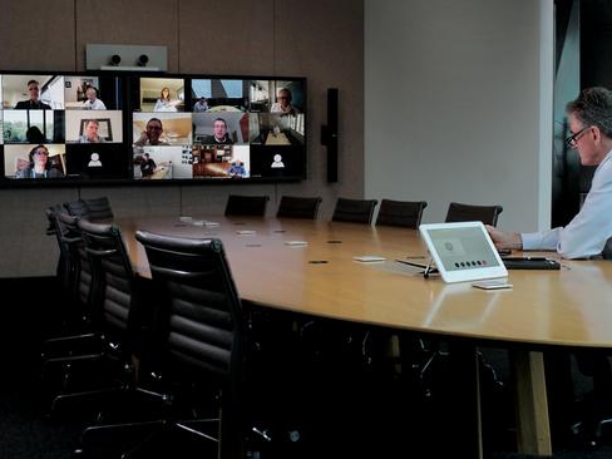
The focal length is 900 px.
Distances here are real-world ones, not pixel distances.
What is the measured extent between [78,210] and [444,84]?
174 inches

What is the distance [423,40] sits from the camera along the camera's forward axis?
9351 millimetres

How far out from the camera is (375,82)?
9.48 meters

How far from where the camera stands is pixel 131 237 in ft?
17.2

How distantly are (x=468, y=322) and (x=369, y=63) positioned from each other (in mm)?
7312

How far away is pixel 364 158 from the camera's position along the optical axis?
952 cm

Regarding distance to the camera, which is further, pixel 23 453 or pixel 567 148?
pixel 567 148

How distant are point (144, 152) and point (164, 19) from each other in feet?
4.64

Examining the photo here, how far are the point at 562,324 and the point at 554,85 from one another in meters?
7.76

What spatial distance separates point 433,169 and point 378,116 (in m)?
0.82

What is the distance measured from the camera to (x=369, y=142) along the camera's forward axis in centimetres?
951

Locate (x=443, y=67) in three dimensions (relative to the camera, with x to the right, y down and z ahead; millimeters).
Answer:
(1431, -1692, 9325)

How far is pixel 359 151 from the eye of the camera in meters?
9.52

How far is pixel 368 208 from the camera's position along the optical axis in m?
6.56

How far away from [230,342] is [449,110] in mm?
6947

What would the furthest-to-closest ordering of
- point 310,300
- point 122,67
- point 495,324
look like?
point 122,67 → point 310,300 → point 495,324

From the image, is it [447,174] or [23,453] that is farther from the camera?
[447,174]

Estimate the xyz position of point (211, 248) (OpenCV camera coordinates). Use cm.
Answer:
(-29, 6, 274)

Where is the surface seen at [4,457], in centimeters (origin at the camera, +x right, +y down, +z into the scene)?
(-123, 93, 368)

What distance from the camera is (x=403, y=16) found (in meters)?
9.39

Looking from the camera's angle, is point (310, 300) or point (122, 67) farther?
point (122, 67)

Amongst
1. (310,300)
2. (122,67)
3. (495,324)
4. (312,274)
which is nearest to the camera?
(495,324)

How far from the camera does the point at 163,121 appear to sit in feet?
27.8
